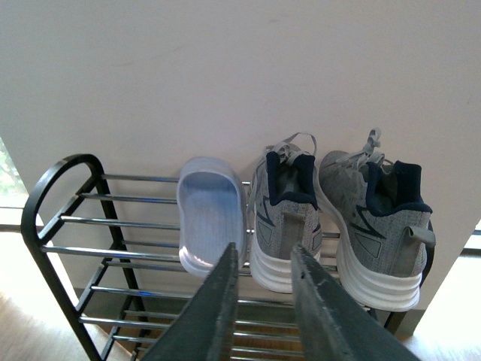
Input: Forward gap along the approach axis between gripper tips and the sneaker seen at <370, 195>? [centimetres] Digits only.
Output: 18.5
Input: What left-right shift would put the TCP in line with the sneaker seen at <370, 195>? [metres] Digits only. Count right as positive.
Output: 0.125
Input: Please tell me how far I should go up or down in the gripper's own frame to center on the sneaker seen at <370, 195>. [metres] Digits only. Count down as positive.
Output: 0.095
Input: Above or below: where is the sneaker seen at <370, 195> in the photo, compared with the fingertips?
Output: above
